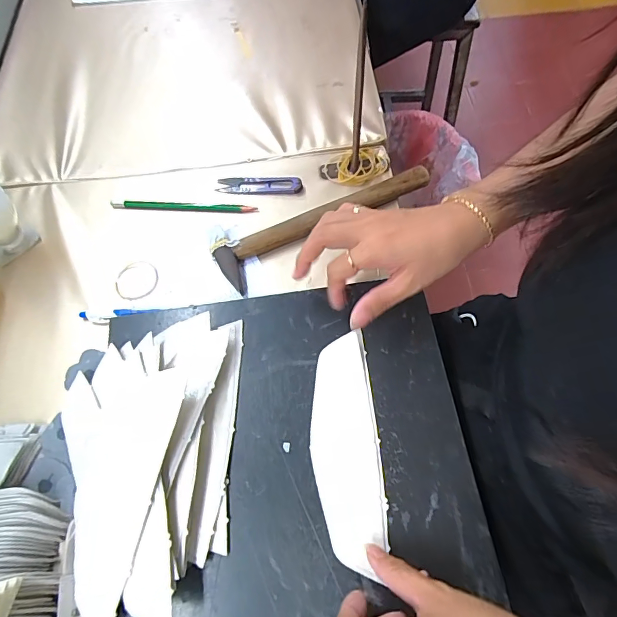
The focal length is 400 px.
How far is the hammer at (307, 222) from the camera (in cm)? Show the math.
Opposite edges: (229, 282), (420, 166)
True span across the line of sight ≈ 24.5 cm
Span in pixels = √((420 - 229)² + (282 - 166)²) = 223 px
Distance from the camera = focal length · true span / span in pixels = 400 · 24.5 / 223 = 43.9 cm
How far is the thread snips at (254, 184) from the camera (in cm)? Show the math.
Opposite edges: (216, 188), (303, 187)
True span across the line of sight ≈ 10.2 cm
Span in pixels = √((303 - 216)² + (188 - 187)²) = 87 px
Distance from the camera = focal length · true span / span in pixels = 400 · 10.2 / 87 = 46.9 cm
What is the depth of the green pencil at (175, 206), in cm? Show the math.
Opposite edges: (110, 203), (257, 210)
True span across the line of sight ≈ 17.0 cm
Span in pixels = √((257 - 110)² + (210 - 203)²) = 147 px
Distance from the camera = focal length · true span / span in pixels = 400 · 17.0 / 147 = 46.3 cm
